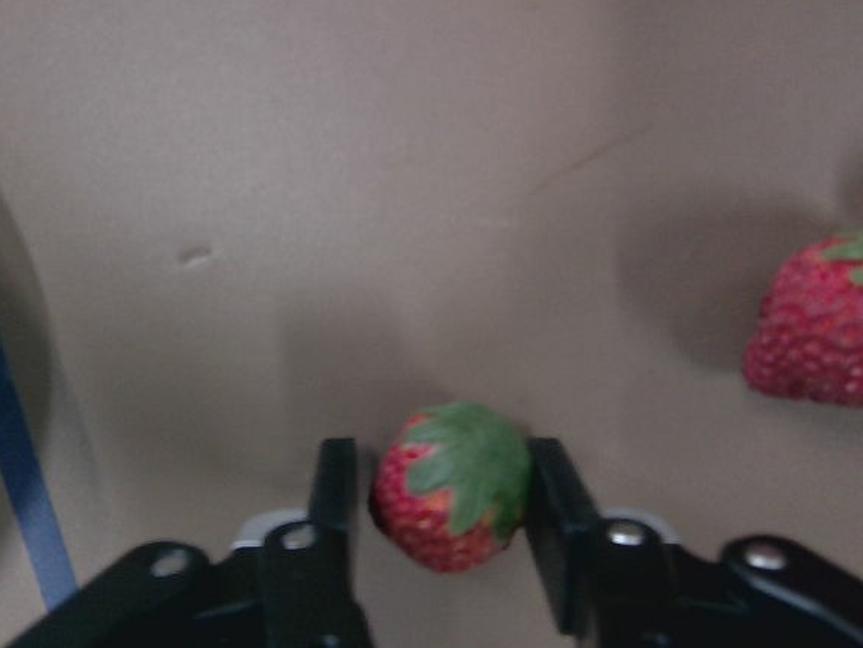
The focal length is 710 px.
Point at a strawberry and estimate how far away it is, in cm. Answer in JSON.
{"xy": [450, 486], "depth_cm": 13.1}
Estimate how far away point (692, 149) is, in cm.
13.1
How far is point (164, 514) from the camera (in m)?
0.162
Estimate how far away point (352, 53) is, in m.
0.128
